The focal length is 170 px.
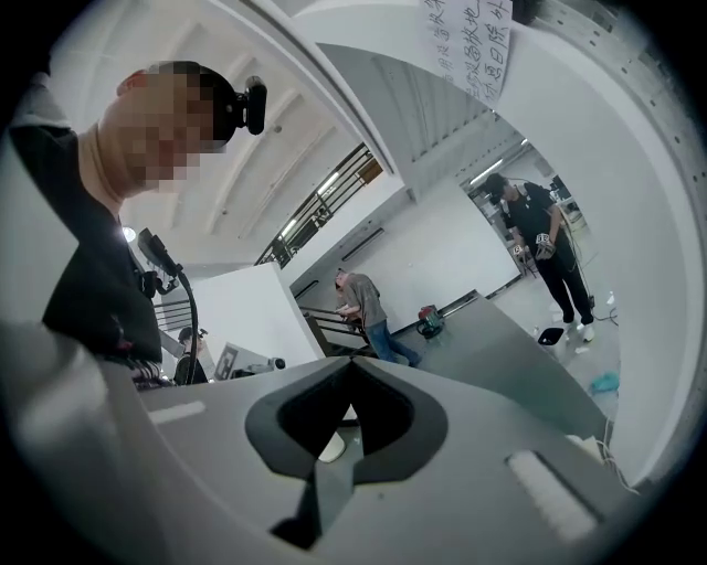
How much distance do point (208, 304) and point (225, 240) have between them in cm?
508.9

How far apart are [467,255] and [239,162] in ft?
20.484

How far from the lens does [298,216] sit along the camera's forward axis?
12.622ft

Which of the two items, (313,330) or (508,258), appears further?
(508,258)

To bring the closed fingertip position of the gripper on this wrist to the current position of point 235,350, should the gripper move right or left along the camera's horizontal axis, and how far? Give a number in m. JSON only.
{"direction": "left", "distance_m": 0.163}

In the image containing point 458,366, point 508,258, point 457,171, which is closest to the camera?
point 458,366

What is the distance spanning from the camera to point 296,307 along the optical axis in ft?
5.727

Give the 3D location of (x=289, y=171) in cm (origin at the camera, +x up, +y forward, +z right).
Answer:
(351.8, 473.1, -208.0)

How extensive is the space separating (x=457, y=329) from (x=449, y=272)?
4.739ft

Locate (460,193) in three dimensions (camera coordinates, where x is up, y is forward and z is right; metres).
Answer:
(1.873, 3.070, 2.350)

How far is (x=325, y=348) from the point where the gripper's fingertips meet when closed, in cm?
181.0

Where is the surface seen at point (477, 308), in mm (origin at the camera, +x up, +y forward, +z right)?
(-522, 2484, 2164)

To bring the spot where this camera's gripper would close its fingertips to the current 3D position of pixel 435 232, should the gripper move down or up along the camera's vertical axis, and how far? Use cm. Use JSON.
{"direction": "up", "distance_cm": 106.7}

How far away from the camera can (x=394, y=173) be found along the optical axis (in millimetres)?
2495

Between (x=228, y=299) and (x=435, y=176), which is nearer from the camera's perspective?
(x=228, y=299)

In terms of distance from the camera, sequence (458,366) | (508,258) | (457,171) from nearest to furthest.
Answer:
(458,366) → (508,258) → (457,171)

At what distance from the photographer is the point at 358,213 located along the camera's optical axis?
2.912m

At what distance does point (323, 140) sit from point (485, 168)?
4.787 m

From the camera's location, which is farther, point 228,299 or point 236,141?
point 236,141

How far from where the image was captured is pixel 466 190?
3732mm

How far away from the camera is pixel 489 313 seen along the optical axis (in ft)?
6.634

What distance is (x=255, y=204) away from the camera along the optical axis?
17.035 ft

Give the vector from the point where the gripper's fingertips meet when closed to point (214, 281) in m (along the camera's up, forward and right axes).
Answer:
(0.008, 1.704, -1.802)

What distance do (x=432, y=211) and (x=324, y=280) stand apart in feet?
10.279

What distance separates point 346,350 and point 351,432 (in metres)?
1.733

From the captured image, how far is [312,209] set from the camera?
3605 millimetres

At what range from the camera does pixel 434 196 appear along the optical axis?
3301 millimetres
